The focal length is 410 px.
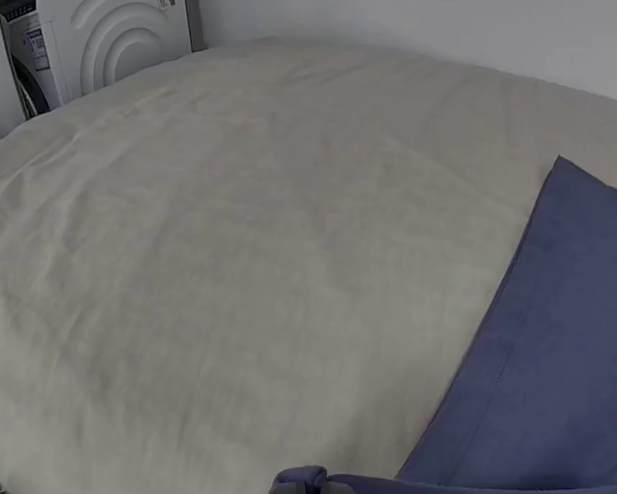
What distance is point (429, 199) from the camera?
13.90 inches

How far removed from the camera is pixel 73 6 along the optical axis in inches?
31.97

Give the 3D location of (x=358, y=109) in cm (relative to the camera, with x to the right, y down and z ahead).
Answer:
(6.8, -19.4, 55.1)

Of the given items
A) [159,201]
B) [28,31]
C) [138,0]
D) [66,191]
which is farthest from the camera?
[138,0]

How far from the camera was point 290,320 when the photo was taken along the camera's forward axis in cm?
24.3

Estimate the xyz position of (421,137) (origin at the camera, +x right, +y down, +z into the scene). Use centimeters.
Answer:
(13.3, -13.4, 46.8)

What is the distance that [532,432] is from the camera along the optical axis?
0.171 metres

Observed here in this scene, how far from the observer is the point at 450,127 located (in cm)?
50.1

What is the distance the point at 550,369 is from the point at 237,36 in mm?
1433

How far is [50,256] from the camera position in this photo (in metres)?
0.312

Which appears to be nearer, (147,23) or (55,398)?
(55,398)

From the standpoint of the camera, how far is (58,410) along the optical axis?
0.662ft

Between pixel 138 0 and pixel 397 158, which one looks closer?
pixel 397 158

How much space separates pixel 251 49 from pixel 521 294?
40.26 inches

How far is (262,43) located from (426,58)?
486mm

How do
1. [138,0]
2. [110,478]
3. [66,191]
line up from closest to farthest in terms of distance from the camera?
[110,478], [66,191], [138,0]

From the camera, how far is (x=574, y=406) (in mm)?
179

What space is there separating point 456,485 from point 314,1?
132.6cm

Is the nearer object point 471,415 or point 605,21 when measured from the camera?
point 471,415

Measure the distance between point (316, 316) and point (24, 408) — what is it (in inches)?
7.93

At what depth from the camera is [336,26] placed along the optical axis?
1.163 meters

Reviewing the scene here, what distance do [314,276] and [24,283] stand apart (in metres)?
0.241

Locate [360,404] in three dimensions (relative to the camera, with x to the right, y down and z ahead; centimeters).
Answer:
(2.6, 7.9, 19.4)
